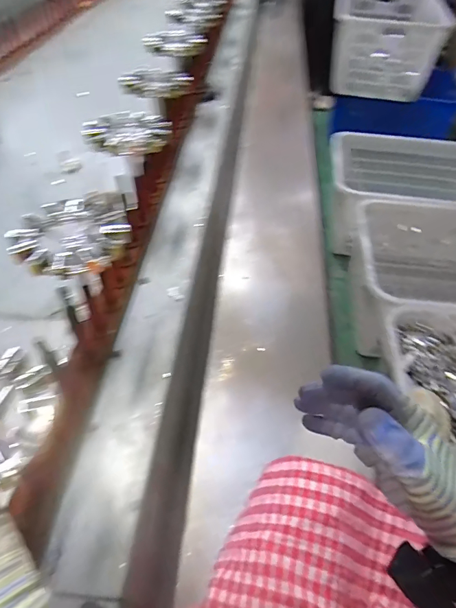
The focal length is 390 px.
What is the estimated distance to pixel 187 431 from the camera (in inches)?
26.21

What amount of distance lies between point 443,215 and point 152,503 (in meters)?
1.604

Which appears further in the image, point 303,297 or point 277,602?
point 303,297

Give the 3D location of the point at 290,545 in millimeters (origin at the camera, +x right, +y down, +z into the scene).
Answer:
(72, 277, 449)

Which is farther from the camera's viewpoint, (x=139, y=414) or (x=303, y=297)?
(x=303, y=297)

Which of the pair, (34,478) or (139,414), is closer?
(34,478)

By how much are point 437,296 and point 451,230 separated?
0.313 metres

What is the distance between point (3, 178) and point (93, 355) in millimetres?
561

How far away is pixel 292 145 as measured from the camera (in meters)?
1.251

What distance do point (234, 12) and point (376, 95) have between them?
2.508 ft

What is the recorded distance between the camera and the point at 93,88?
1125mm

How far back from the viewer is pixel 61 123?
3.321ft

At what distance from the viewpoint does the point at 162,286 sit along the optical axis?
0.661 m

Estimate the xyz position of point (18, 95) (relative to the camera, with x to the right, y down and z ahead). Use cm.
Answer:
(-58.4, -58.2, 109.1)

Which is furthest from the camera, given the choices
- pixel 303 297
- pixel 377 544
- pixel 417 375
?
pixel 417 375

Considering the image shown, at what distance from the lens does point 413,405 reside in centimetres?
29.9

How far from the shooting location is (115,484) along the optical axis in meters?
0.456

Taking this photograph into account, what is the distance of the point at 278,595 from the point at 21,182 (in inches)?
34.25

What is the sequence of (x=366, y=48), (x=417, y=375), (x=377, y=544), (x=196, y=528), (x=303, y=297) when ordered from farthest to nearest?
(x=366, y=48)
(x=417, y=375)
(x=303, y=297)
(x=196, y=528)
(x=377, y=544)

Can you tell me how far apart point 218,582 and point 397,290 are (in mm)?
1677

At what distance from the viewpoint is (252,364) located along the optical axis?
795mm

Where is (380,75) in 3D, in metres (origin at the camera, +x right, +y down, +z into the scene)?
(0.705, -1.056, 1.808)

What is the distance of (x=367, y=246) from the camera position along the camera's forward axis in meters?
1.335
